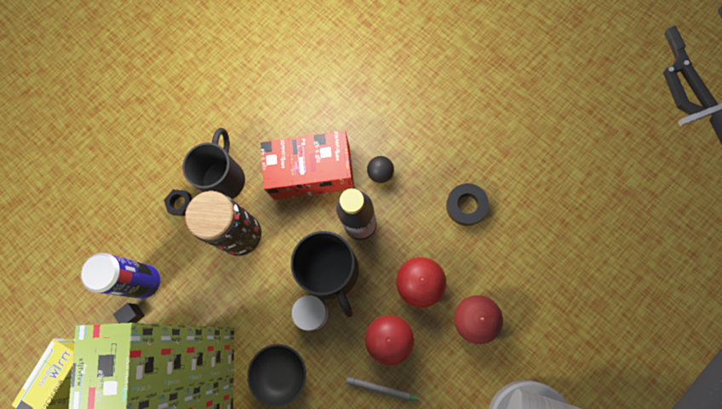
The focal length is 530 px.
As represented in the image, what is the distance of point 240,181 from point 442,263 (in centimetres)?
34.0

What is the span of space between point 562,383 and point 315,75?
61.2 cm

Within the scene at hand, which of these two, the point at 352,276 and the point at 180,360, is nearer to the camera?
the point at 180,360

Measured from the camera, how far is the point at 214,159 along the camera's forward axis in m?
0.85

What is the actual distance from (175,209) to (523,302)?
55.2 centimetres

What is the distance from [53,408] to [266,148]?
430mm

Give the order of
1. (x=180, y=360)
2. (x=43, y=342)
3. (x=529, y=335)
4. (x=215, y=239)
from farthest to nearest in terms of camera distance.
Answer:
(x=43, y=342) > (x=529, y=335) > (x=215, y=239) > (x=180, y=360)

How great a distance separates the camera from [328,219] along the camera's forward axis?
2.741ft

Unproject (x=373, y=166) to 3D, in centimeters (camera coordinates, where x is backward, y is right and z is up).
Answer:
(-80.8, 1.9, 5.8)

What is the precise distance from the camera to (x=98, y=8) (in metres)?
0.96

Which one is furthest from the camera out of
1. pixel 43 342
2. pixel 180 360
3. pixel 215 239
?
pixel 43 342

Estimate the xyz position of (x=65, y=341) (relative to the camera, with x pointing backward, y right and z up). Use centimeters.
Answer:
(-65.1, -36.2, -16.8)

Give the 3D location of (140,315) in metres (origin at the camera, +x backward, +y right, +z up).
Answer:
(-0.806, -0.335, -0.169)

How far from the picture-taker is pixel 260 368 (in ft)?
2.56

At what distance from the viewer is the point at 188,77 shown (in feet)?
3.00

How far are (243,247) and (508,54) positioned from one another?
53.1 centimetres

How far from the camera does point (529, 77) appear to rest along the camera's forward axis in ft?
2.85

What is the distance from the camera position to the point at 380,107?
87.4cm

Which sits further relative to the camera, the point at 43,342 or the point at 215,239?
the point at 43,342

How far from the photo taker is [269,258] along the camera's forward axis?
32.57 inches

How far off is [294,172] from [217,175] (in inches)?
6.05

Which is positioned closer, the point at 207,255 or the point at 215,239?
the point at 215,239

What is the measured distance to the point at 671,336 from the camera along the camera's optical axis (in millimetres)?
757
